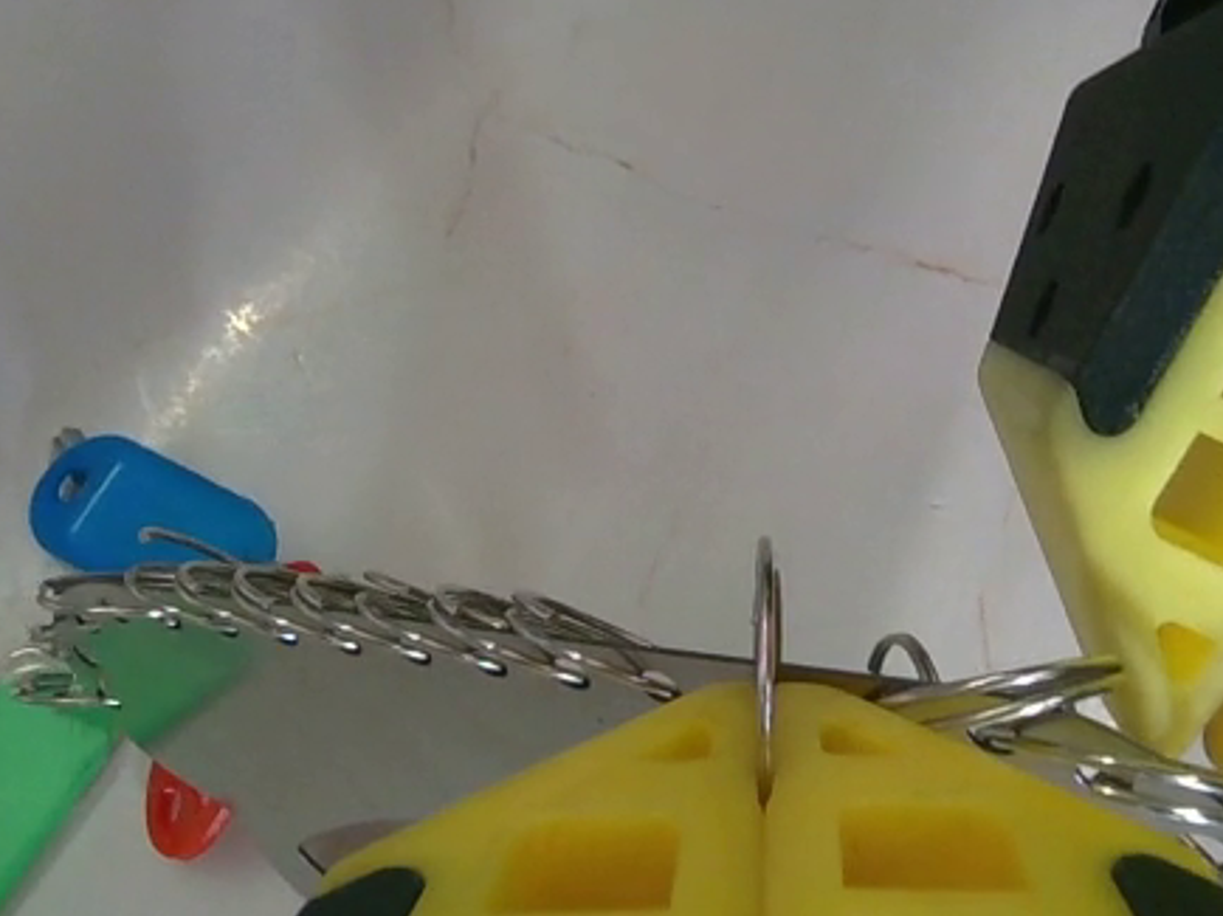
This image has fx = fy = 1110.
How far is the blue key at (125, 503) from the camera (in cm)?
17.7
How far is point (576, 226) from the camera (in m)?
0.243
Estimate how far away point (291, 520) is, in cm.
19.7
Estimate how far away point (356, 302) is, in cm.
22.3
